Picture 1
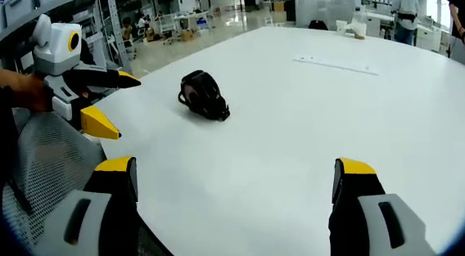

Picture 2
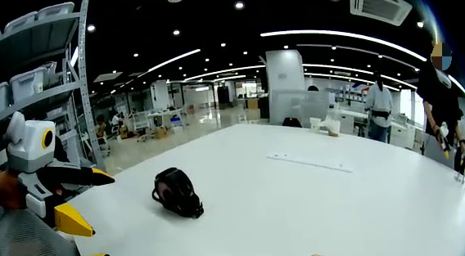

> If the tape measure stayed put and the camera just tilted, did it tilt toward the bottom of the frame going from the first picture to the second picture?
no
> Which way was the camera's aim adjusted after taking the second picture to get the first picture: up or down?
down
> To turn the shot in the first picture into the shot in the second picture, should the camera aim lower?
no
